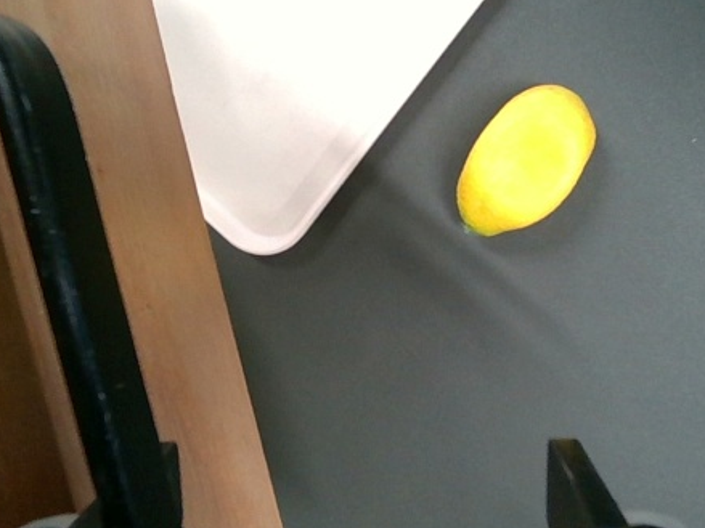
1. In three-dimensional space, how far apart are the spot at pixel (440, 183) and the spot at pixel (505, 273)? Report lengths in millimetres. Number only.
64
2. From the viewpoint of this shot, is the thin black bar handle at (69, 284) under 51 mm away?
no
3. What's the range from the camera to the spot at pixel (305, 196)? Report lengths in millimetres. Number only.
376
